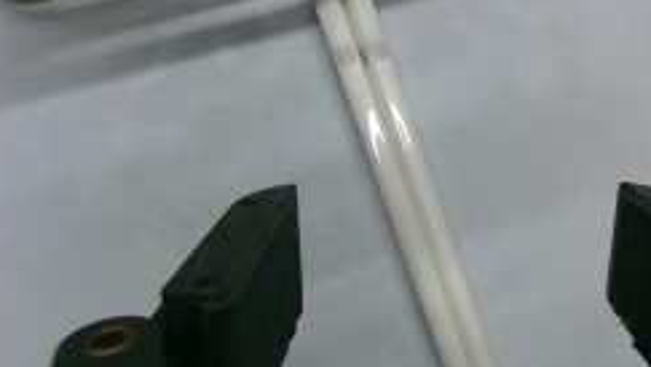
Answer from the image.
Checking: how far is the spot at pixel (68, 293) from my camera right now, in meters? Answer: 0.15
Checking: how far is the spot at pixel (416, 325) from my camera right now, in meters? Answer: 0.15
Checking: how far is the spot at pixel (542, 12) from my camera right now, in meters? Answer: 0.17
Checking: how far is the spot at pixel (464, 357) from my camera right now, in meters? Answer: 0.14
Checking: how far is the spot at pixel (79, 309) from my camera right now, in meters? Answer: 0.15
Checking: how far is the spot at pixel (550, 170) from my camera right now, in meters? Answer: 0.16
